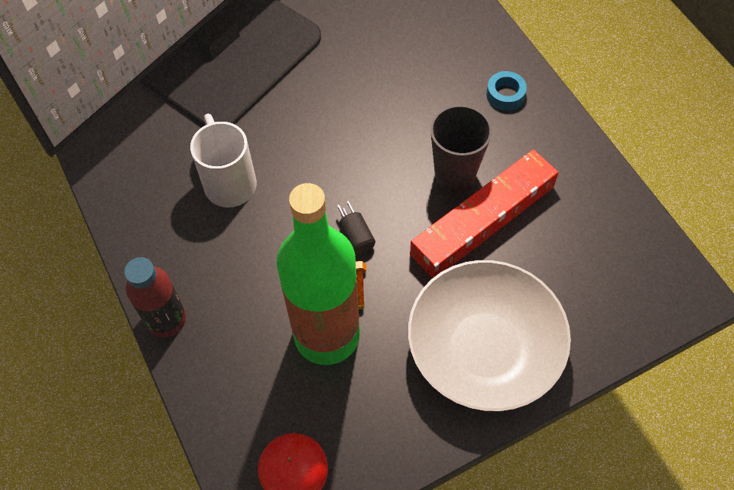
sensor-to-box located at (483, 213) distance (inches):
40.4
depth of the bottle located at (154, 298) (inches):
36.0
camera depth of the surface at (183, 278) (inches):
40.6
